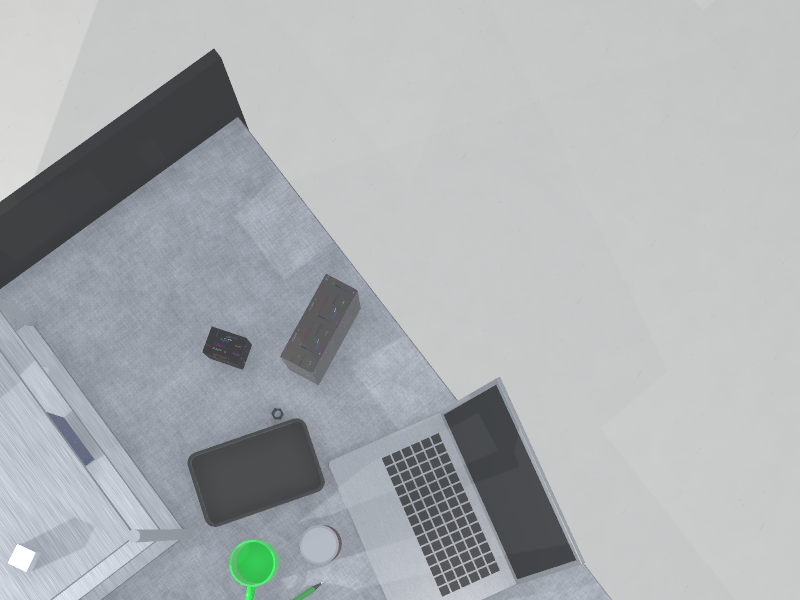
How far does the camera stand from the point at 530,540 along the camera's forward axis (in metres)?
2.26

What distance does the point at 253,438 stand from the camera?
7.808 feet

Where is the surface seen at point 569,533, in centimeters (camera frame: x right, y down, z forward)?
(27.7, 38.1, 216.9)

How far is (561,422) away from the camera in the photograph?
299.6 centimetres

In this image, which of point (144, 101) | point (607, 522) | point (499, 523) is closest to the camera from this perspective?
point (144, 101)

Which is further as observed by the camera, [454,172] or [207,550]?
[454,172]

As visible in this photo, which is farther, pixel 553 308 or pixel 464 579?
pixel 553 308

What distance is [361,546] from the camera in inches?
92.54

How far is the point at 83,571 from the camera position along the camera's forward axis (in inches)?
73.70

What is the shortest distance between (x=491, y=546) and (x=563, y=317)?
829 millimetres

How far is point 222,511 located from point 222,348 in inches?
11.53

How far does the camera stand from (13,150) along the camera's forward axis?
10.184 ft

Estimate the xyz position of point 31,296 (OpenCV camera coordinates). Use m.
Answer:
(-0.673, -0.006, 2.427)

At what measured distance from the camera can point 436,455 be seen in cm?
236.4

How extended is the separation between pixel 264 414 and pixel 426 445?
29.7 centimetres

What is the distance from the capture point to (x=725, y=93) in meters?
3.13

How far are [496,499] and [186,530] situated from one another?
540 millimetres
